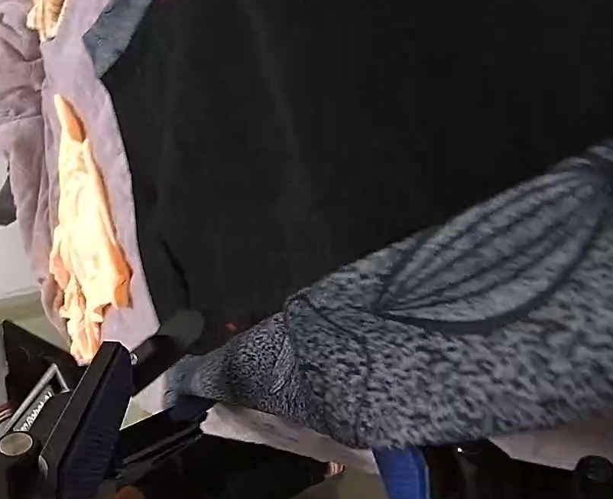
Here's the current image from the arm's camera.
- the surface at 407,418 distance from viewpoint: 8.7 centimetres
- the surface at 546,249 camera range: 7.6 centimetres
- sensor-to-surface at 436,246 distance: 8.7 centimetres
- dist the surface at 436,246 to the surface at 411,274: 0.7 centimetres
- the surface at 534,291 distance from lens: 7.7 centimetres
